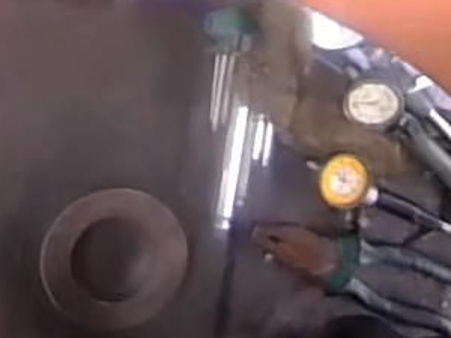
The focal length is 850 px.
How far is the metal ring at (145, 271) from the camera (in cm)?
57.9
